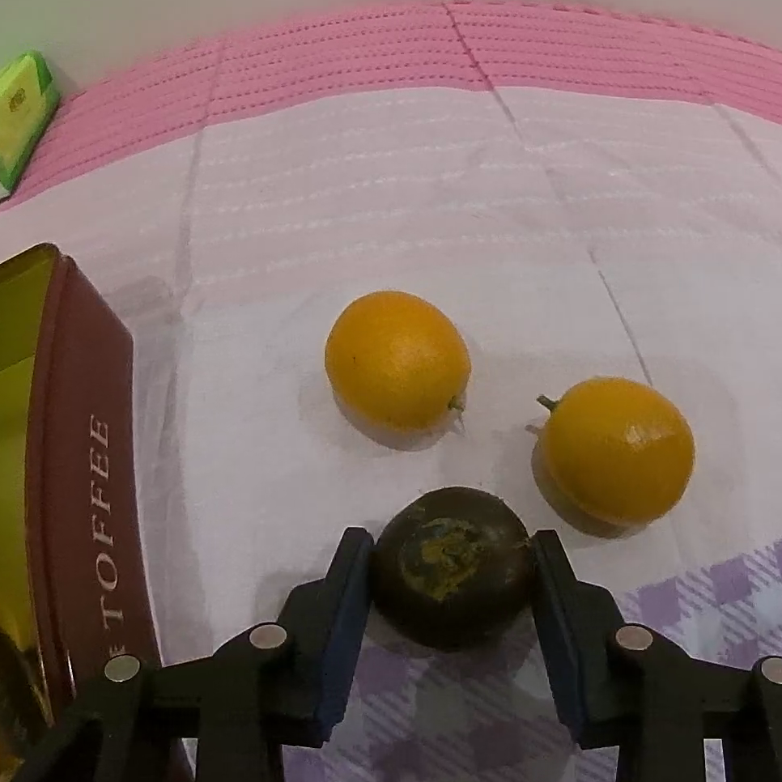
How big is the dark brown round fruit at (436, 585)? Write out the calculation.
Physical size ≈ 3.7 cm
Edge pixels: (395, 627), (512, 510)
Size in the image = √((512 − 395)² + (627 − 510)²) = 165 px
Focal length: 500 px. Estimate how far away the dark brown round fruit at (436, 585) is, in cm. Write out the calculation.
Depth = focal length × physical size ÷ size in the image = 500 × 3.7 ÷ 165 = 11.2 cm
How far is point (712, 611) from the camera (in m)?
0.119
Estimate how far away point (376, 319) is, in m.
0.121
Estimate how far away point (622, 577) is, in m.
0.124
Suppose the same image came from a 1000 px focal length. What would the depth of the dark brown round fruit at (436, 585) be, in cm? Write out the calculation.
Depth = focal length × physical size ÷ size in the image = 1000 × 3.7 ÷ 165 = 22.4 cm
